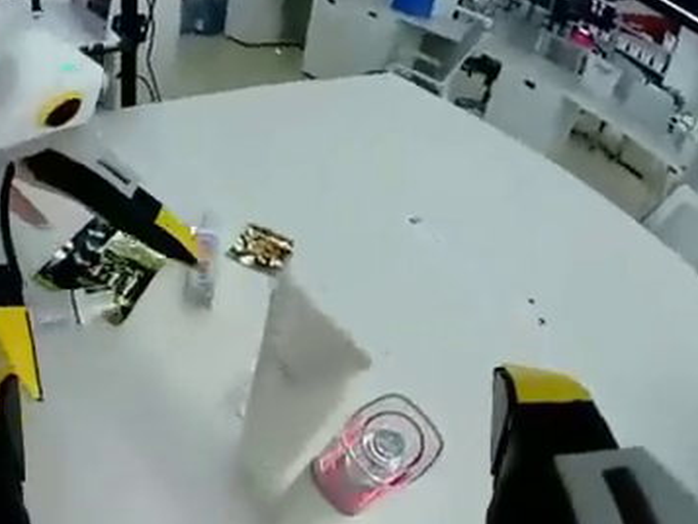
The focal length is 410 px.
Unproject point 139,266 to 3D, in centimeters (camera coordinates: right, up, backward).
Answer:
(-21.4, -1.0, -38.7)

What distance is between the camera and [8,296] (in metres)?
0.15

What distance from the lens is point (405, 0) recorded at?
2463 mm

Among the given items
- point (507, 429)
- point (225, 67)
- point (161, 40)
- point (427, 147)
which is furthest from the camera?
point (225, 67)

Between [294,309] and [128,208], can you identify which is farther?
[128,208]

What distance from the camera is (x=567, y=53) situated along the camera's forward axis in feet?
10.37

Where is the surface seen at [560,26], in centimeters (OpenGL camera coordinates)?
(260.8, 247.8, -372.8)

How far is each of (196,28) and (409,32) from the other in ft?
7.52

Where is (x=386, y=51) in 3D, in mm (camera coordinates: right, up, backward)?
(296, 1352, -2454)

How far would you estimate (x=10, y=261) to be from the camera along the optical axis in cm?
15.3

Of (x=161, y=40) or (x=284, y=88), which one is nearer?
(x=284, y=88)

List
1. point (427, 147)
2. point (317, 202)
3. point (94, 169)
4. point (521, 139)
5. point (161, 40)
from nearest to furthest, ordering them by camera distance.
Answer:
point (94, 169) < point (317, 202) < point (427, 147) < point (161, 40) < point (521, 139)

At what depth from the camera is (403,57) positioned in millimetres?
2529

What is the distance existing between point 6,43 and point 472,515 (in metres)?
0.46

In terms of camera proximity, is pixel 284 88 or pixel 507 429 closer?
pixel 507 429

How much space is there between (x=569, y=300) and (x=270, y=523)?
492mm

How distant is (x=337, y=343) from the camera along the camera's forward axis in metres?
0.17

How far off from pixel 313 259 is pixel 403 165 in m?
0.32

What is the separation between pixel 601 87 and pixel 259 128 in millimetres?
2680

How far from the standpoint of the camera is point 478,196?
2.293ft

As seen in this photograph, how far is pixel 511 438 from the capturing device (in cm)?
8.4

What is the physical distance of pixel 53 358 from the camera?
284mm
